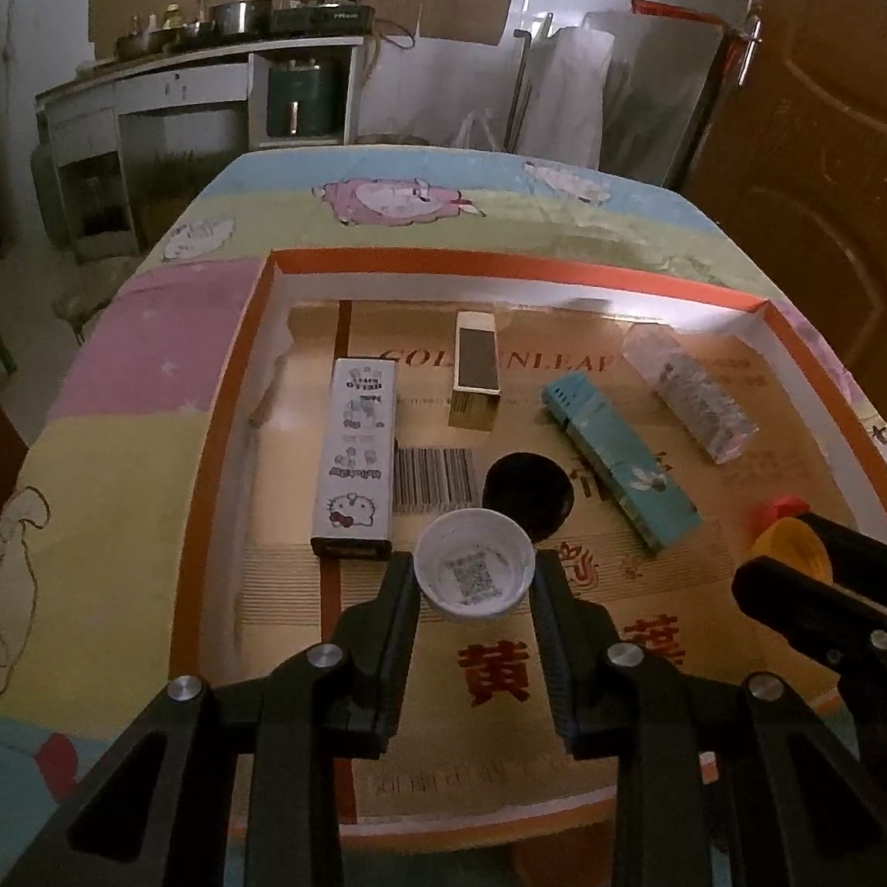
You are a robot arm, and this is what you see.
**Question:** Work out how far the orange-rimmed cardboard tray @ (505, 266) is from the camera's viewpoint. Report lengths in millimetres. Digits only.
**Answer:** 226

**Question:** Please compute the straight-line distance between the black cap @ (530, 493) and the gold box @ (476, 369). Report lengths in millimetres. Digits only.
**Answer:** 53

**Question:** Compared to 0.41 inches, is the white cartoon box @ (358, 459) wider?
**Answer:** yes

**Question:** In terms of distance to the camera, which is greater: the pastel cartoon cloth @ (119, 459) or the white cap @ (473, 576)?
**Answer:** pastel cartoon cloth

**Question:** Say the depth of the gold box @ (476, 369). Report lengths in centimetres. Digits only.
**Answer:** 17.8

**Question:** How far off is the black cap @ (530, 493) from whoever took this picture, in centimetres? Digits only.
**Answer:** 15.6

